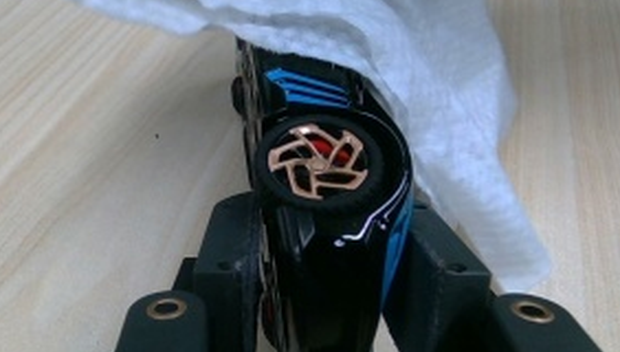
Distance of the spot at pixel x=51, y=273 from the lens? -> ~13 cm.
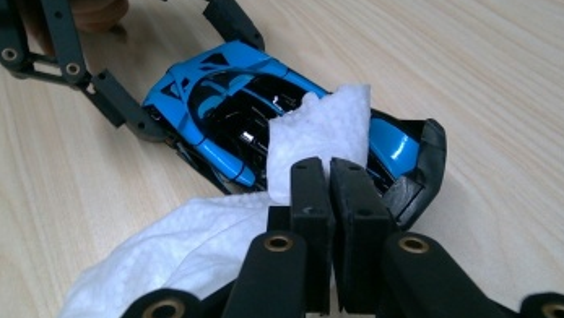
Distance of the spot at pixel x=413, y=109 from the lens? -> ~18 cm.
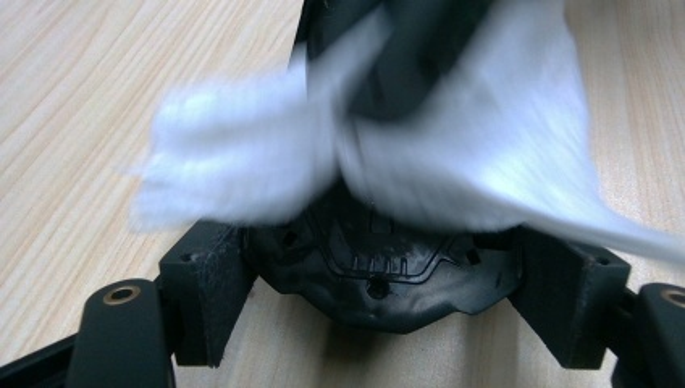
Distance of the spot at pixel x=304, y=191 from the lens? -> ~8 cm.
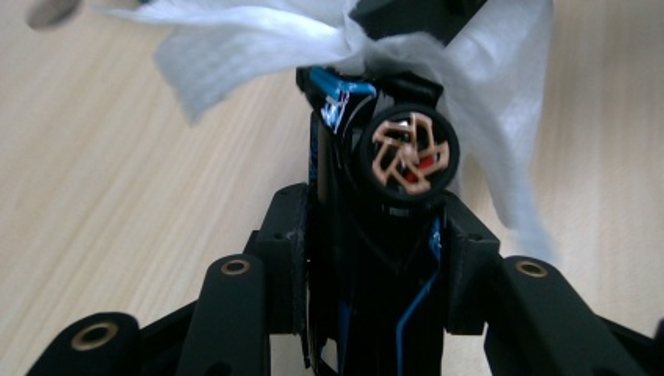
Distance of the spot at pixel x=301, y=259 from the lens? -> ~8 cm.
